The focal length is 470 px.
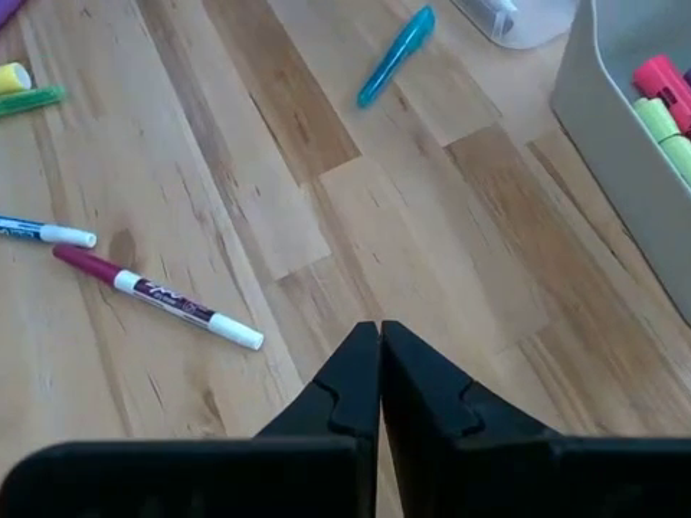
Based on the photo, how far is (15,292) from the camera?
0.871 ft

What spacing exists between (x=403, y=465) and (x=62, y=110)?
34.1cm

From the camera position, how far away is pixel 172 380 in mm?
239

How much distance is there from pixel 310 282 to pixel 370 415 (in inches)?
7.55

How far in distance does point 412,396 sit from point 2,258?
0.976 feet

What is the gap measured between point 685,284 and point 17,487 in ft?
0.858

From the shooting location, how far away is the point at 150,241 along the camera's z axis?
10.68 inches

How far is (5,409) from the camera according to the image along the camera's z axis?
0.787 ft

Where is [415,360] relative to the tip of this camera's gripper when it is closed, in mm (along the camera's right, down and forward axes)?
(4, -1, -27)

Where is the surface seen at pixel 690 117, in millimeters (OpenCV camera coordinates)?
(185, -76, 252)

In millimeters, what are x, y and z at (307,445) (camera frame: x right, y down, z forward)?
(-3, 14, 35)

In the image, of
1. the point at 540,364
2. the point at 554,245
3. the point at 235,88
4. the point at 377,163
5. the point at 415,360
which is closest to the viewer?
the point at 415,360

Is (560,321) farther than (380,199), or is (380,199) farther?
(380,199)

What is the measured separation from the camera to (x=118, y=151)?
298 millimetres

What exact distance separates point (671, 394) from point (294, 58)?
0.954ft

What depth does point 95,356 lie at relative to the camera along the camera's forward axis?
0.812 ft

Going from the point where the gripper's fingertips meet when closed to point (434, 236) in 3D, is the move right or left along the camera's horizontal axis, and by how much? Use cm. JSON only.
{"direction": "right", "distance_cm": 4.0}

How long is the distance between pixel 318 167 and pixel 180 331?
12.3 cm

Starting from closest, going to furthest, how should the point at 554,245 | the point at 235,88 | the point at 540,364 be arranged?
1. the point at 540,364
2. the point at 554,245
3. the point at 235,88

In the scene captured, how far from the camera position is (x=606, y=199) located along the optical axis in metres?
0.259

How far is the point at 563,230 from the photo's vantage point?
0.254m

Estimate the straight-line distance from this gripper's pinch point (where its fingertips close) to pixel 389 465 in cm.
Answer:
13.4

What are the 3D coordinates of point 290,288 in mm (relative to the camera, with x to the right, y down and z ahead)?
(-30, 16, 254)

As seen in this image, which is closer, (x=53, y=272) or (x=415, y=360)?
(x=415, y=360)

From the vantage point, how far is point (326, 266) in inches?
10.11

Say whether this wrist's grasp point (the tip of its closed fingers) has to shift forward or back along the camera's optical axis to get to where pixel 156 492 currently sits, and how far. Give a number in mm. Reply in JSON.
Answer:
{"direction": "back", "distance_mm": 74}
